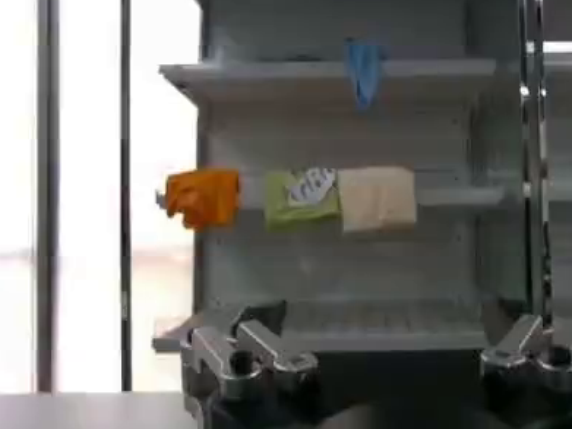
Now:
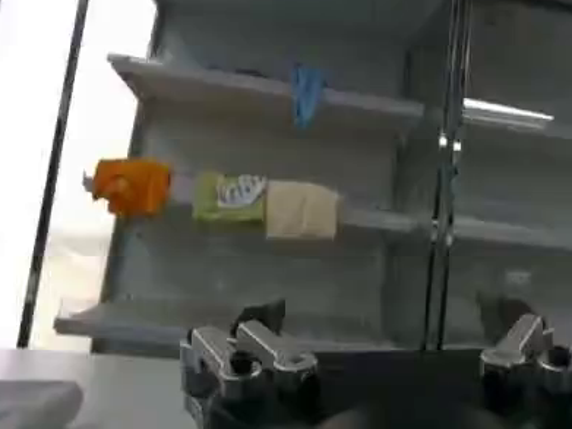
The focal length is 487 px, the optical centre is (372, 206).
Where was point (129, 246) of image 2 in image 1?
[211, 255]
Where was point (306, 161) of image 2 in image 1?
[374, 141]
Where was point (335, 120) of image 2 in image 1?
[399, 93]
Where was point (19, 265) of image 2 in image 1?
[112, 285]
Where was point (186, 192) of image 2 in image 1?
[257, 195]
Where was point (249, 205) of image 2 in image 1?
[321, 201]
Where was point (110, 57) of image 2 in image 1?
[162, 69]
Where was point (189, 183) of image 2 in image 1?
[259, 184]
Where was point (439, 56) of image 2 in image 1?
[506, 1]
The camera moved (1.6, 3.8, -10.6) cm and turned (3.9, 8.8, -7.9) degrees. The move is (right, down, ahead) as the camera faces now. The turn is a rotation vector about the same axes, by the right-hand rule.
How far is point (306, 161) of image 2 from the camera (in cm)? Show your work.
In image 1: (374, 141)
Lens distortion: small
With the camera's turn undone = (374, 141) rotated by (-3.9, -8.8, 7.9) degrees = (306, 170)
Disparity in y = 170 - 161 = 9 px, too small to triangulate
Estimated depth ~ 170.0 cm
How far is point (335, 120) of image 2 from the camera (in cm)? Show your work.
In image 1: (399, 93)
Lens distortion: small
With the camera's turn undone = (399, 93) rotated by (-3.9, -8.8, 7.9) degrees = (337, 127)
Disparity in y = 127 - 120 = 7 px, too small to triangulate
Estimated depth ~ 154.1 cm
